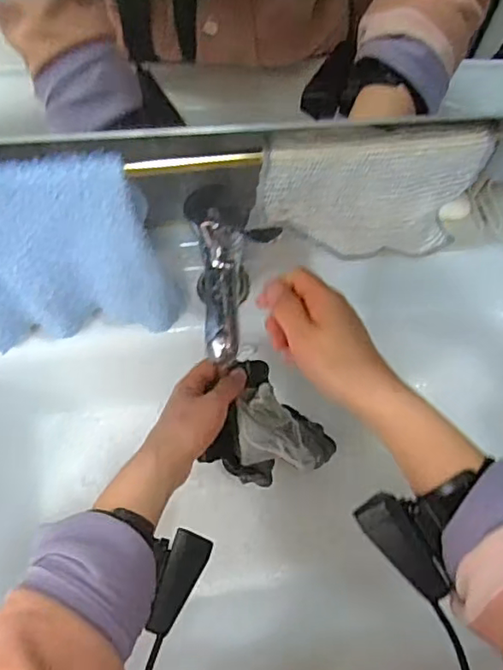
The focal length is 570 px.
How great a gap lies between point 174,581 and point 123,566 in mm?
53

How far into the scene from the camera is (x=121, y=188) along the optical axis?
327 millimetres

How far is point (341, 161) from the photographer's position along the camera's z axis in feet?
1.092

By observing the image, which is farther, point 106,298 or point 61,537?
point 106,298

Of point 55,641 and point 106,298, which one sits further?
point 106,298

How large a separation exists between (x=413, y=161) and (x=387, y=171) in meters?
0.016

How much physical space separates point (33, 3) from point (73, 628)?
44.3 cm

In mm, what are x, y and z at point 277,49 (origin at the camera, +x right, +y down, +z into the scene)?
(31, -341, 678)

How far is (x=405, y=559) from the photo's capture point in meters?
0.376

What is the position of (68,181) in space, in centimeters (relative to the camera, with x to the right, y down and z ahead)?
(-10.2, -8.6, 31.7)

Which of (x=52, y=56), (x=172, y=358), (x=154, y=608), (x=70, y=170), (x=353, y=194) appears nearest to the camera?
(x=70, y=170)

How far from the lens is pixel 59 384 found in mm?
684

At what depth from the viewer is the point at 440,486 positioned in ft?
1.186

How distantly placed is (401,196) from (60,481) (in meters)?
0.512

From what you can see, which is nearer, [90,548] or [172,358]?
[90,548]

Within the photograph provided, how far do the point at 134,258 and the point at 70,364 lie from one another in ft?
1.088

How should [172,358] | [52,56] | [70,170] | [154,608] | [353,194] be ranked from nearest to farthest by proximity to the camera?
[70,170]
[353,194]
[154,608]
[52,56]
[172,358]

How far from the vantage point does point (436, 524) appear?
36.9 centimetres

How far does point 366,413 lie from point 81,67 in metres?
0.362

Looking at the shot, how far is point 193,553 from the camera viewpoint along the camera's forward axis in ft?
1.384

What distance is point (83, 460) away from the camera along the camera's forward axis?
2.242ft

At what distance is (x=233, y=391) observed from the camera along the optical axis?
1.653 feet

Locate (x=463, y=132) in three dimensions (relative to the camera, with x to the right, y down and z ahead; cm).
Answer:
(12.1, -11.6, 32.5)
